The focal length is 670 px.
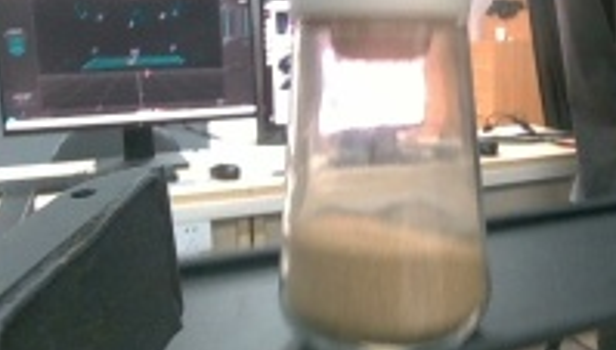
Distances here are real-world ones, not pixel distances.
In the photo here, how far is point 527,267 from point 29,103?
163.5cm

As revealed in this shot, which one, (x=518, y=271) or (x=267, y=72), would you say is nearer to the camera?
(x=518, y=271)

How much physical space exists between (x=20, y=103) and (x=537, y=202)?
130.3 centimetres

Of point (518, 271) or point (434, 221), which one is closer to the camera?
point (434, 221)

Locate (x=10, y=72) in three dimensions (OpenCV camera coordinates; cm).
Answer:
(-67.5, -24.0, 169.9)

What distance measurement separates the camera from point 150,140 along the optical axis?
6.207 ft

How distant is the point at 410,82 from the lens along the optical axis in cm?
19.4

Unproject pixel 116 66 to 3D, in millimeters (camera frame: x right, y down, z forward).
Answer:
(-462, -270, 1766)

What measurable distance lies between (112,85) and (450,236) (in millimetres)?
1671

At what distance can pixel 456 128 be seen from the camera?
0.203m

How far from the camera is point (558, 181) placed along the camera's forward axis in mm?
1759

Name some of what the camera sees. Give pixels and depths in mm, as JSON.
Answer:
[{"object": "tall jar", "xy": [379, 125], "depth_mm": 195}]

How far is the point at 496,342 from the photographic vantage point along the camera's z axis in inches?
8.23

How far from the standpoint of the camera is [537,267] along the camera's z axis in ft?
0.894

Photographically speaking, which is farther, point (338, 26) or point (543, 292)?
point (543, 292)

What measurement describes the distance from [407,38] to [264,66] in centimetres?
168.7

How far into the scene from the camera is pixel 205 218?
153.0cm

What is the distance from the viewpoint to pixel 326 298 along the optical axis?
201 millimetres
